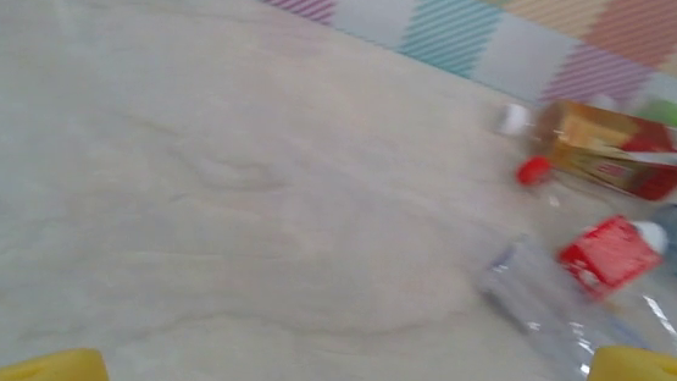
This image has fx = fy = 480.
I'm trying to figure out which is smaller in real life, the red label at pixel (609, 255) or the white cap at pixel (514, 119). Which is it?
the white cap
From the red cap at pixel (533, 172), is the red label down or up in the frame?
down
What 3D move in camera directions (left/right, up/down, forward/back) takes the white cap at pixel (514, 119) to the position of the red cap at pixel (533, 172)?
right by 0.5 cm, down by 5.2 cm, back by 3.4 cm
